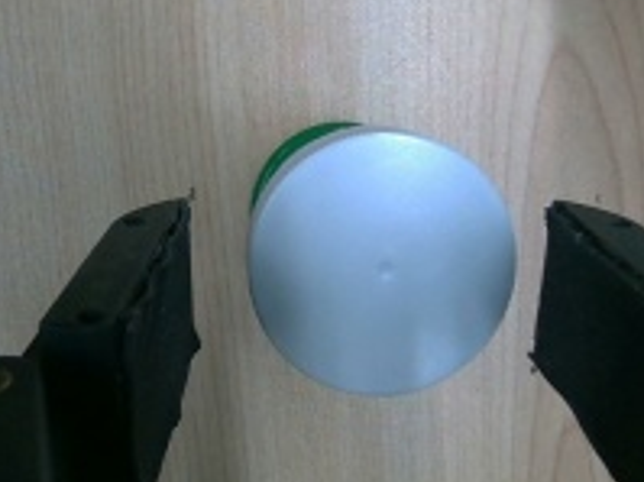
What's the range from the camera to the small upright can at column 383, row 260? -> Approximately 10.3 centimetres
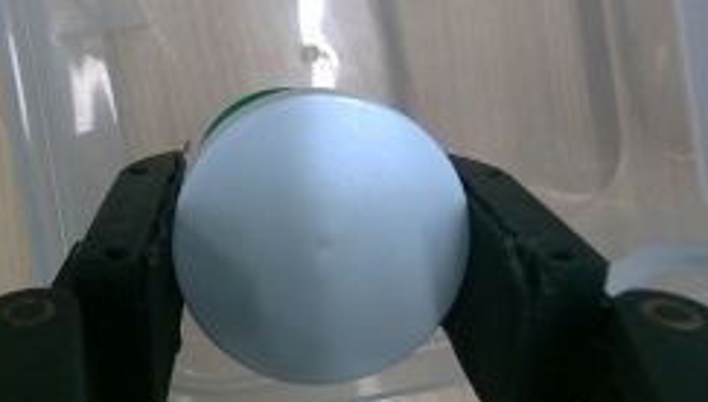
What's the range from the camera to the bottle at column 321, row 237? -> Approximately 8.5 centimetres
